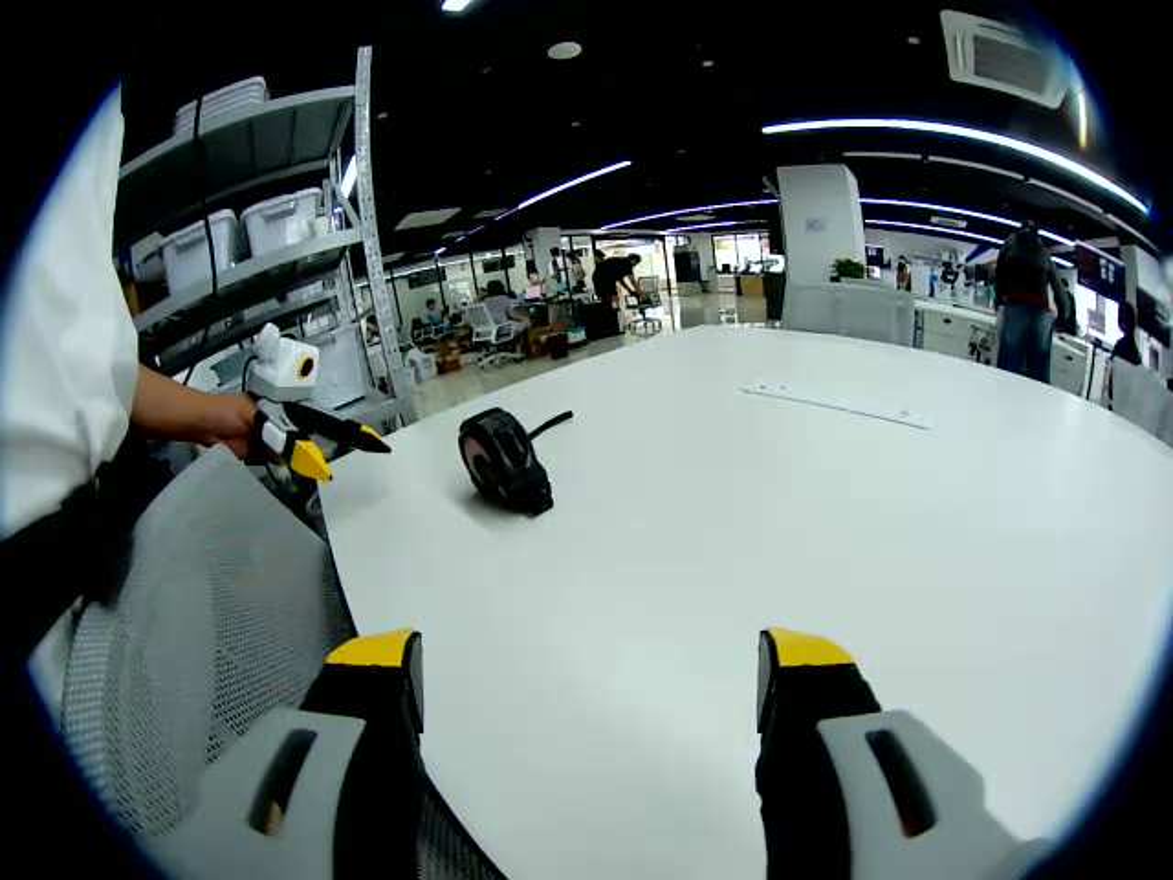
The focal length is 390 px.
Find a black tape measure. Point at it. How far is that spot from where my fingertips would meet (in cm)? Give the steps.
Where the fingertips would meet: at (606, 630), depth: about 12.5 cm
Black tape measure: at (506, 472), depth: about 33.0 cm
Ahead = object depth - fingertip depth = 33.0 - 12.5 = 20.5 cm
Right of the fingertips: about -8.0 cm
Down from the fingertips: about -4.5 cm
Total distance = sqrt(ahead^2 + right^2 + down^2) = sqrt(20.5^2 + (-8.0)^2 + (-4.5)^2) = 22.5 cm
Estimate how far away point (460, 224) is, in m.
4.998
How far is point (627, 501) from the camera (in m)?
0.340
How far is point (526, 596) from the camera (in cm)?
24.9
